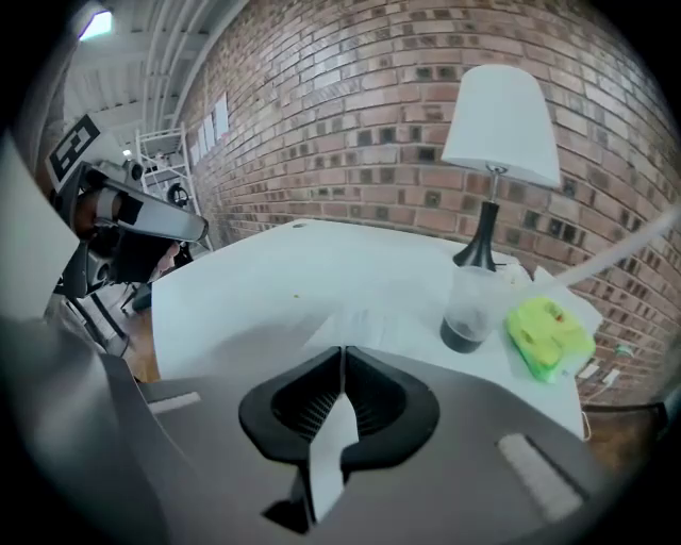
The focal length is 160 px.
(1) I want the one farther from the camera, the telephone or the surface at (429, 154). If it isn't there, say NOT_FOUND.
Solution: NOT_FOUND
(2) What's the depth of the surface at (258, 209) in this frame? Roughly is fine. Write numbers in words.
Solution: Thirty-four inches
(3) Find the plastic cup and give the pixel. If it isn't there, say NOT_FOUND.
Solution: (464, 315)
